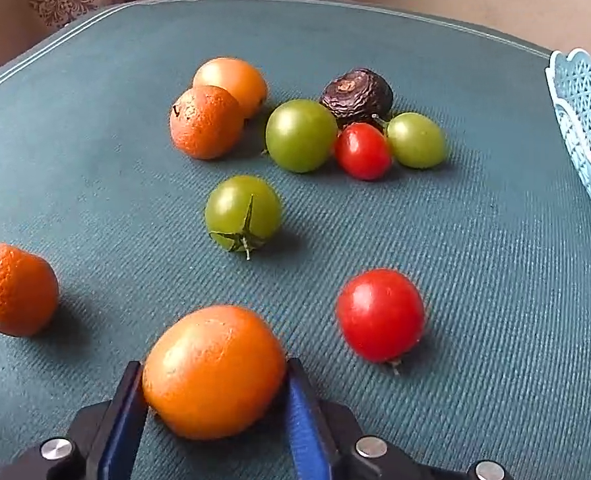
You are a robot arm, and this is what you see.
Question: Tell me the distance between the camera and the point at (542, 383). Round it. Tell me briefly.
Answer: Around 0.12 metres.

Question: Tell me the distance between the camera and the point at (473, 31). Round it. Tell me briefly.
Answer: Around 0.38 metres.

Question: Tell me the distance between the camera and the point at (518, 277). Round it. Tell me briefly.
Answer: Around 0.15 metres.

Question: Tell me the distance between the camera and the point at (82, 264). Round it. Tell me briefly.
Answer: Around 0.16 metres.

